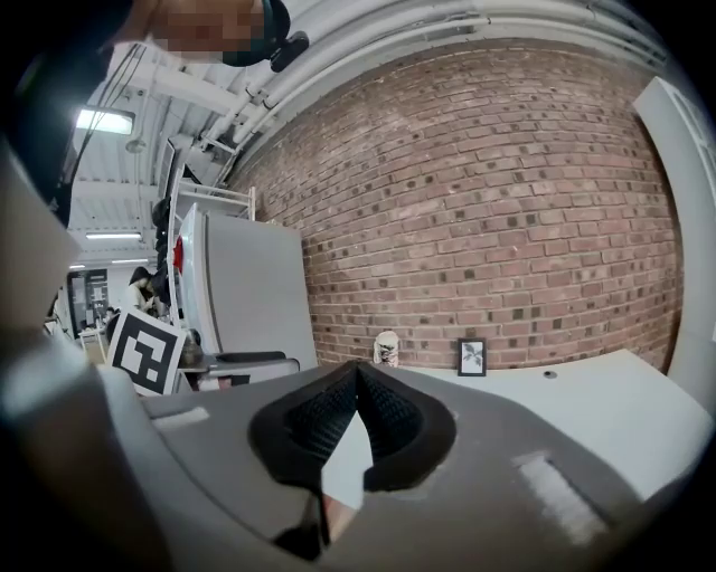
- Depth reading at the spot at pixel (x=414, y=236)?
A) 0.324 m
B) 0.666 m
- B) 0.666 m
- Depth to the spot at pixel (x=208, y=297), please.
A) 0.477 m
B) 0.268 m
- A) 0.477 m
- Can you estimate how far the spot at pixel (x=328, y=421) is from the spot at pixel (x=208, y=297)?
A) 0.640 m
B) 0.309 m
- A) 0.640 m
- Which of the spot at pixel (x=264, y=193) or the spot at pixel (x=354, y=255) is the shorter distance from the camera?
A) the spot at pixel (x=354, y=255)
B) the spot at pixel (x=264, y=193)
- A) the spot at pixel (x=354, y=255)
